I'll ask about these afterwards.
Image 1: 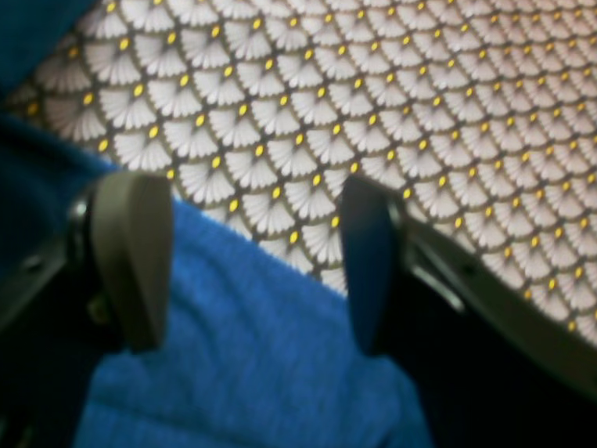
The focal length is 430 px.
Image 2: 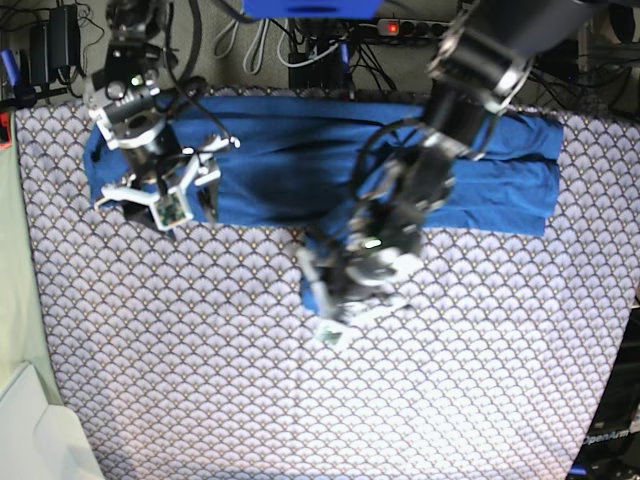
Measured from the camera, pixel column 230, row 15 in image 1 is 0.272 meters away.
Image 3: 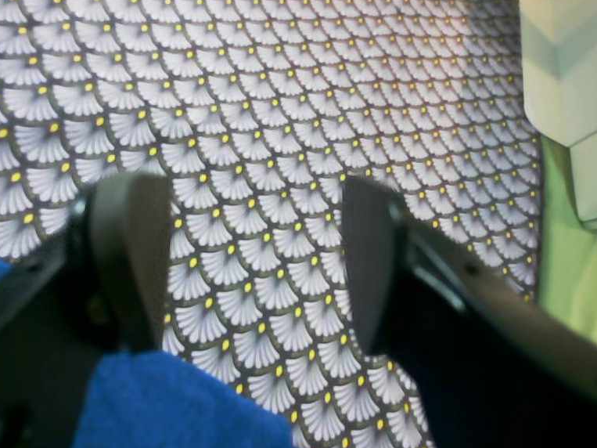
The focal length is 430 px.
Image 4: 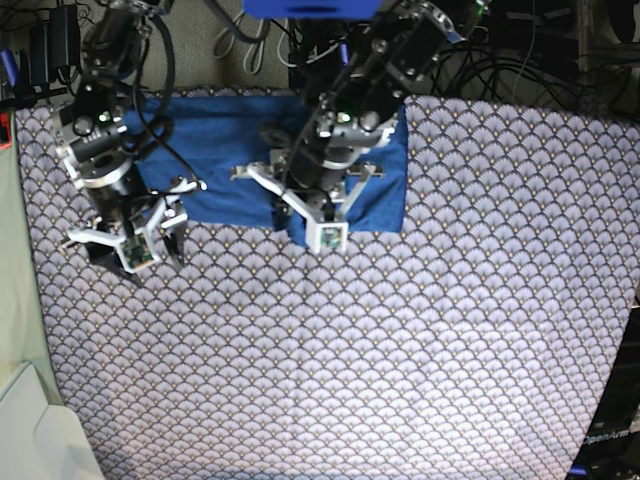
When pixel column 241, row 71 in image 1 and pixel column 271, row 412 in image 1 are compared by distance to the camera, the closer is pixel column 271, row 412 in image 1.
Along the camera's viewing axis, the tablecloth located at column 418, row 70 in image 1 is 0.315 meters out.
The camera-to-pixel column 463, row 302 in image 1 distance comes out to 0.074 meters.
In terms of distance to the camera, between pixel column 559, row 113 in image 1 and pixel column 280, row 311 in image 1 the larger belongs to pixel column 559, row 113 in image 1.
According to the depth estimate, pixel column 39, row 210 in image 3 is 0.233 meters from the camera.
